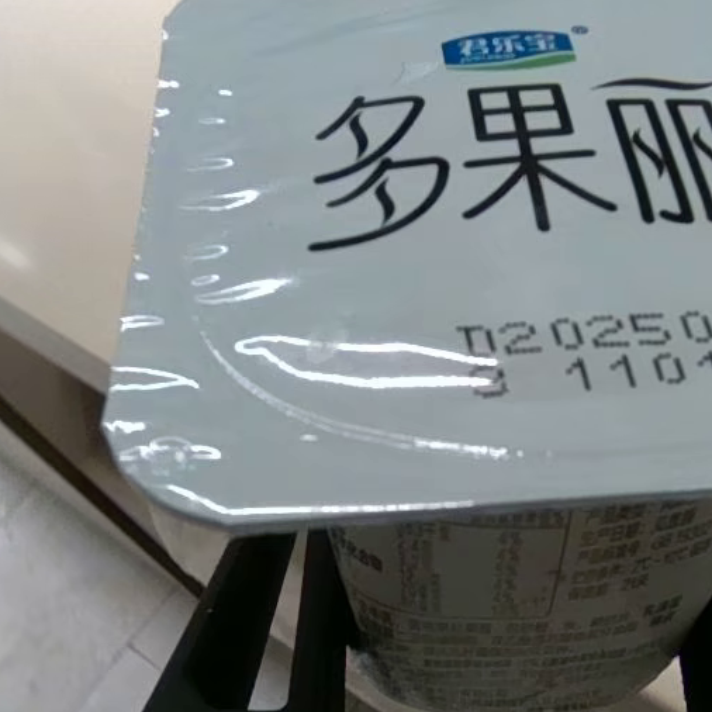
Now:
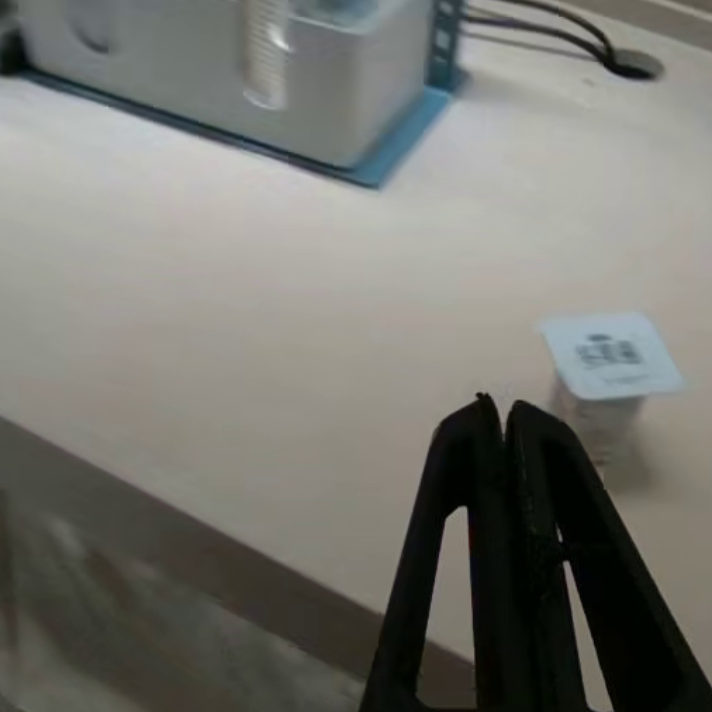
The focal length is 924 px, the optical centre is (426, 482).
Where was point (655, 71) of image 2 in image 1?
out of view
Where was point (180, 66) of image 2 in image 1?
out of view
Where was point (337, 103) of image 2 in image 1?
out of view
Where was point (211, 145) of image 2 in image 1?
out of view
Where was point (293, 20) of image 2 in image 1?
out of view
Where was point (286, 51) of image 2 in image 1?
out of view
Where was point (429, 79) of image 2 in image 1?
out of view
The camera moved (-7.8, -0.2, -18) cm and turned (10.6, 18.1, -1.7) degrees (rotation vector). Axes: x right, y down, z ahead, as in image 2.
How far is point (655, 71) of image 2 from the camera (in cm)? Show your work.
Same point in image 1: out of view, so can't triangulate
Estimated depth ≈ 80.6 cm
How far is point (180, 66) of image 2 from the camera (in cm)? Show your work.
Same point in image 1: out of view, so can't triangulate
Estimated depth ≈ 64.7 cm
